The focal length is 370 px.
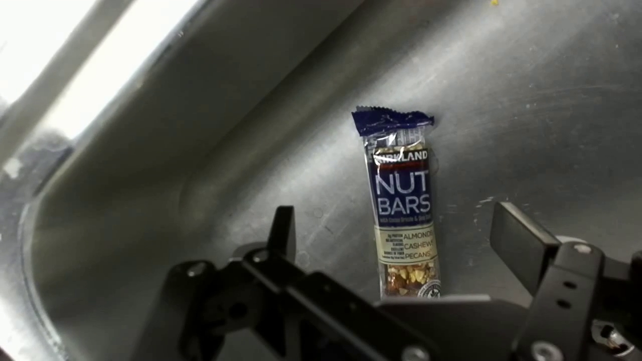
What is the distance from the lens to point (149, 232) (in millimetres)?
210

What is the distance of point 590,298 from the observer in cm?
8.5

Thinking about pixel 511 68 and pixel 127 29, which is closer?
pixel 127 29

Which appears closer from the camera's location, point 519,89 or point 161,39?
point 161,39

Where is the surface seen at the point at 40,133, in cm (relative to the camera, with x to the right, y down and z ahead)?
(-10.7, -1.6, 13.8)

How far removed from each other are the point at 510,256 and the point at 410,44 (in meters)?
0.135

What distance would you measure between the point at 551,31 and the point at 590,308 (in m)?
0.174

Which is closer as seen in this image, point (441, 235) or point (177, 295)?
point (177, 295)

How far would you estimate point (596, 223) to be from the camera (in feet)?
0.698

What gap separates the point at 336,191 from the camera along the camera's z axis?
24.3 centimetres

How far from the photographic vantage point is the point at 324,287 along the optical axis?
0.303ft

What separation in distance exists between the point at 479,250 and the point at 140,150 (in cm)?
20.0

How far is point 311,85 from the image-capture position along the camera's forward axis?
22.9cm

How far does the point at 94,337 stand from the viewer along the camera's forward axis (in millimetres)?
165

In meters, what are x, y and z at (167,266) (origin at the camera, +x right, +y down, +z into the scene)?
(-0.093, 0.053, 0.216)

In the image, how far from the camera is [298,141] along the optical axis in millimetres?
242

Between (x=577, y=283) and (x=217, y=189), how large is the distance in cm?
21.0
